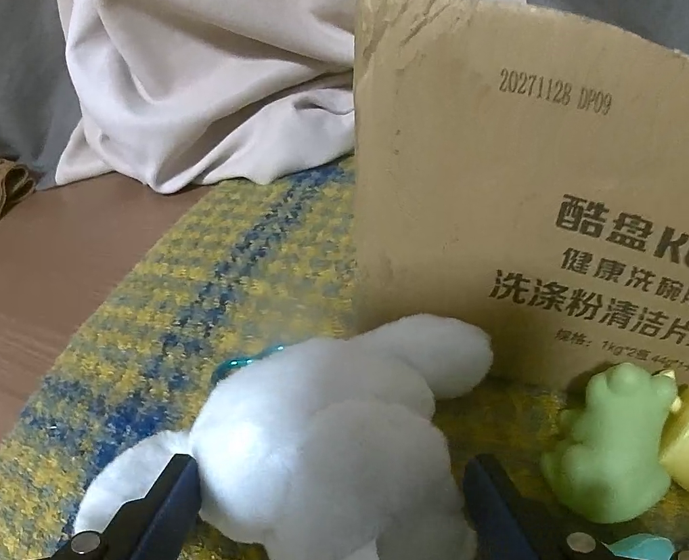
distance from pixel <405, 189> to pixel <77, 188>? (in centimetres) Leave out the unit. 44.4
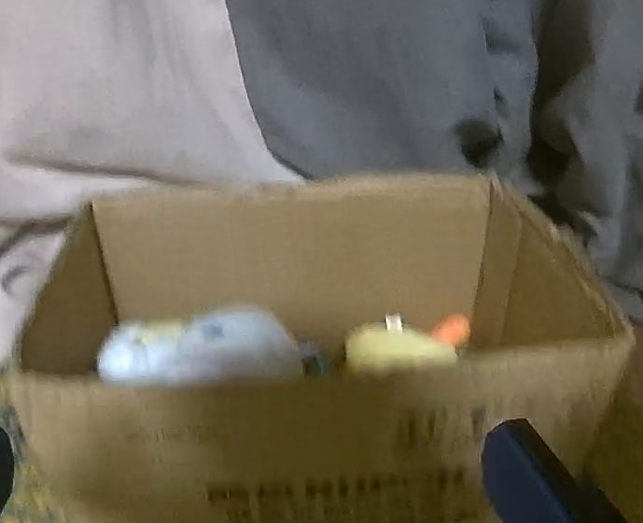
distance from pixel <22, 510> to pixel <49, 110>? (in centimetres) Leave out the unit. 26.7
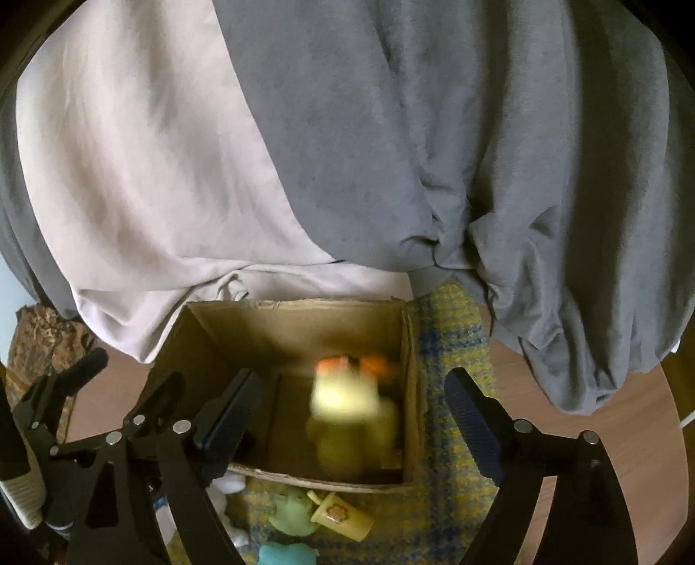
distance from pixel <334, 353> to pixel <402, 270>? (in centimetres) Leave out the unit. 17.9
